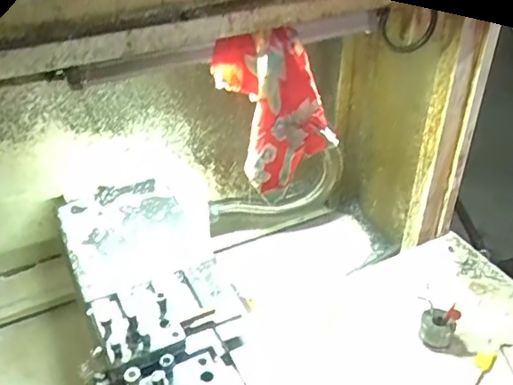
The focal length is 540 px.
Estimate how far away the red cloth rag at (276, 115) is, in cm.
70.0
